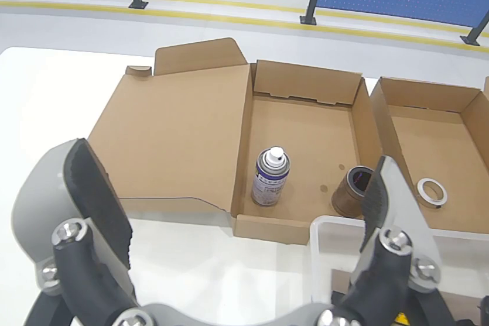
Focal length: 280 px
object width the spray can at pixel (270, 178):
40 mm
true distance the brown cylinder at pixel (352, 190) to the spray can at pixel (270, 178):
115 mm
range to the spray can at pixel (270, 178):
358 mm
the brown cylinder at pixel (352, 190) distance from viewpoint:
374 mm
